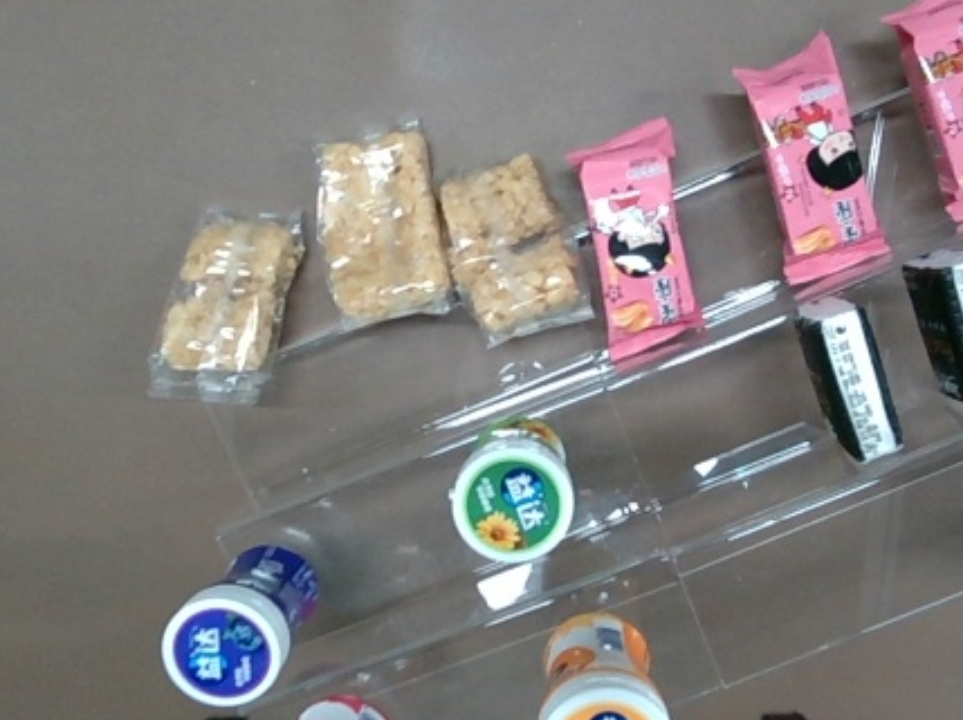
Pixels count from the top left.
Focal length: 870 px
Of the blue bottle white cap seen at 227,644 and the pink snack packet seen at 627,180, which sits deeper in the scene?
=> The pink snack packet.
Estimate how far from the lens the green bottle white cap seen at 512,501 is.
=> About 0.392 m.
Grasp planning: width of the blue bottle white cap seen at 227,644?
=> About 0.055 m.
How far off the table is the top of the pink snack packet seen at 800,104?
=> About 0.068 m.
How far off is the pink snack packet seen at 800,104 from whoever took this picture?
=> About 0.459 m.
